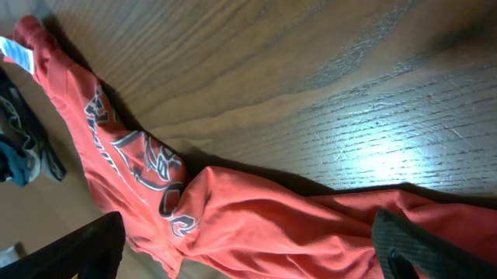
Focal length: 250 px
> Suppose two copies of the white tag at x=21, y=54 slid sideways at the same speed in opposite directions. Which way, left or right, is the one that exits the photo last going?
Right.
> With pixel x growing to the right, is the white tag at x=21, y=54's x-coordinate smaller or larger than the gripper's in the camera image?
Smaller.
